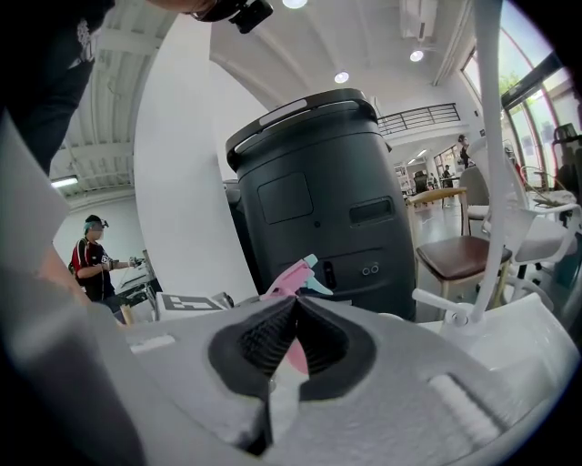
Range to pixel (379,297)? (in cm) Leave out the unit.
36
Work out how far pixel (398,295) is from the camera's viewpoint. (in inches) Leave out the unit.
14
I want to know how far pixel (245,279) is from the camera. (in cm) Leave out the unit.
43
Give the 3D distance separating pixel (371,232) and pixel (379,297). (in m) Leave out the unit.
0.21
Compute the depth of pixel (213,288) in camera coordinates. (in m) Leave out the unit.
0.33
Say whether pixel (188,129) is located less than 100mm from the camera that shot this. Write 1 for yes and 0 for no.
0
